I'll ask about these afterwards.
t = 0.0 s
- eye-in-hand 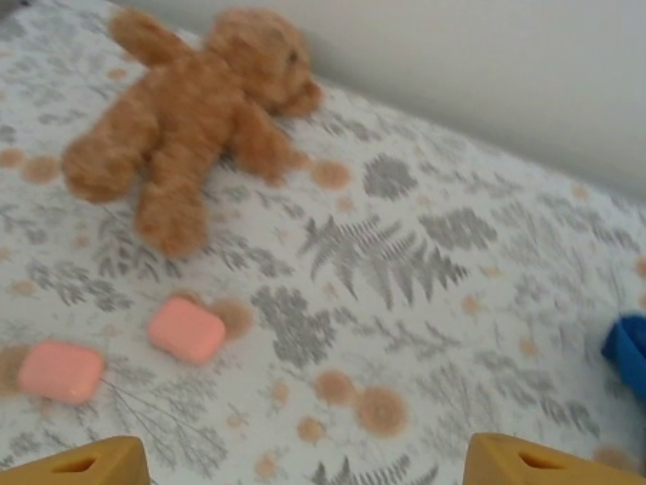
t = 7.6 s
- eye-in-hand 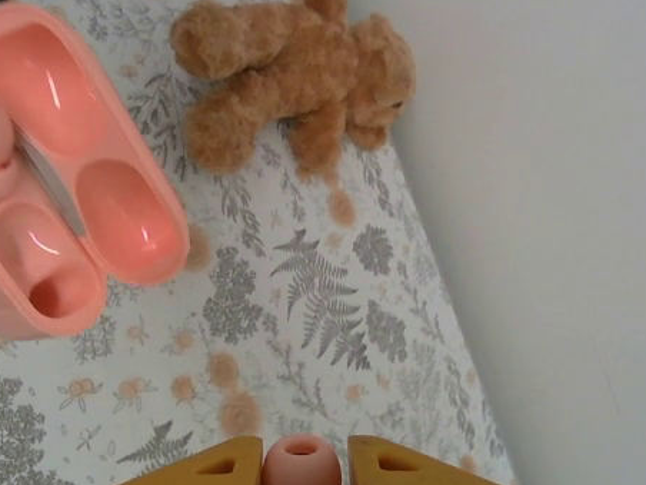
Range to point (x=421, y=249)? 68.3 cm
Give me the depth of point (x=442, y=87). 68.7 cm
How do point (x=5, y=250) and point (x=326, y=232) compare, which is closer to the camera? point (x=5, y=250)
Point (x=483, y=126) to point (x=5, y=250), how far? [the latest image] 62.2 cm
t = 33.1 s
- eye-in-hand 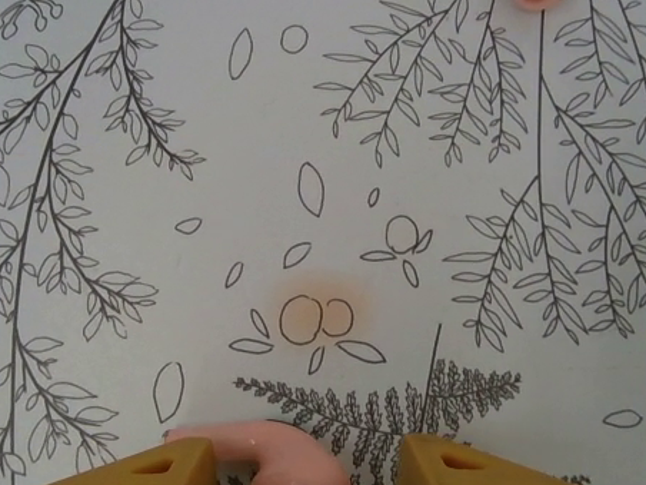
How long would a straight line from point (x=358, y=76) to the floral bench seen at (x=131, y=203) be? 5.1 cm
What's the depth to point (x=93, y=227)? 10.6 cm
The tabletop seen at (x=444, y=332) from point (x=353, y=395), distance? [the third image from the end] 9.9 cm
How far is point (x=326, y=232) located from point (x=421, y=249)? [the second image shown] 15.3 cm
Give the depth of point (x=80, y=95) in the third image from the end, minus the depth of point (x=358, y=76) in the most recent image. 52.1 cm
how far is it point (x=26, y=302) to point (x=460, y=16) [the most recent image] 10.2 cm
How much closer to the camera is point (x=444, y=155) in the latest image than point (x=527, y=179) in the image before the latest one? 52.9 cm
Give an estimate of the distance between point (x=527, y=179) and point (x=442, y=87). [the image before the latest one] 15.2 cm
